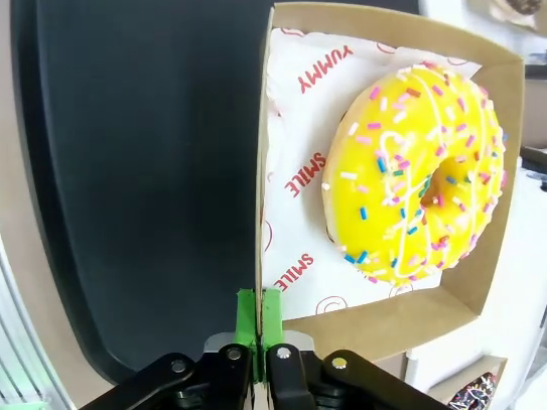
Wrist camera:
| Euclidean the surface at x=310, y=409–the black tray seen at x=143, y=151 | 17 cm. |
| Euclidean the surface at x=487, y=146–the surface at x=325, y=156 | 6 cm. |
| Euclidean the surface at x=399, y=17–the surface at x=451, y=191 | 7 cm. |
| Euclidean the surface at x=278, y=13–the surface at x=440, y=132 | 7 cm. |
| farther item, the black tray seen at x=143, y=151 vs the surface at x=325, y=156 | The black tray seen at x=143, y=151. |
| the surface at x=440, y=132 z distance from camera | 11 cm. |
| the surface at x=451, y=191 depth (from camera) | 13 cm. |
